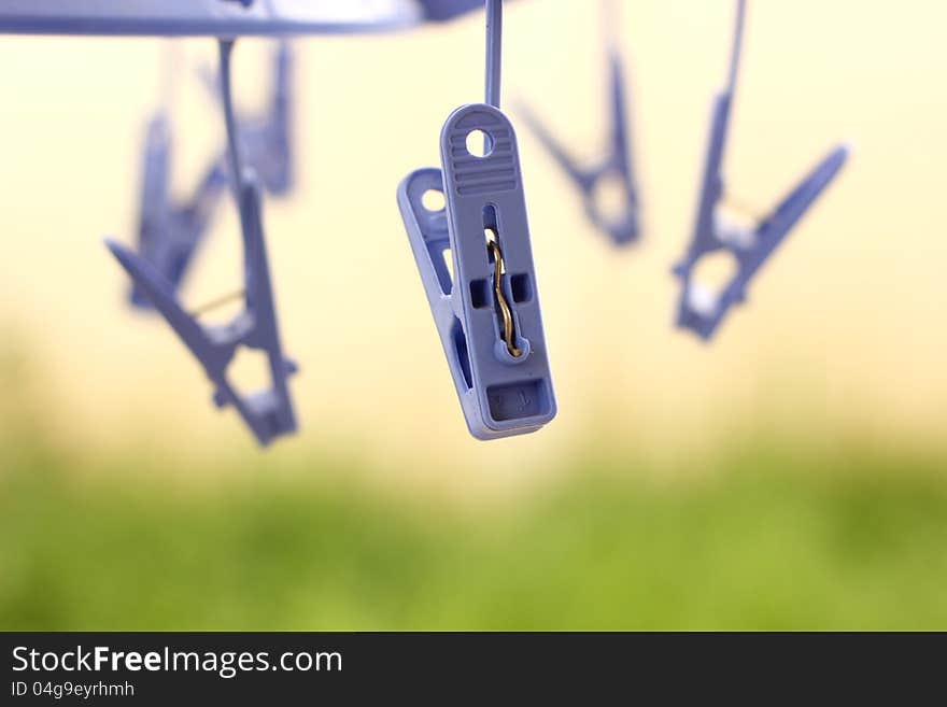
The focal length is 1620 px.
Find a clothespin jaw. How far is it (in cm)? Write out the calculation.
Location: (482, 276)
Edge pixels: (456, 111), (508, 434)
Size in the image = √((508 - 456)² + (434 - 111)²) = 327 px
Actual size ≈ 6.8 cm
Distance = focal length · actual size / size in the image = 1620 · 6.8 / 327 = 33.7 cm
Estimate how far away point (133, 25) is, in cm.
35.8
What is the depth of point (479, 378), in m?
0.33
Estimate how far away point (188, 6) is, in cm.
37.0
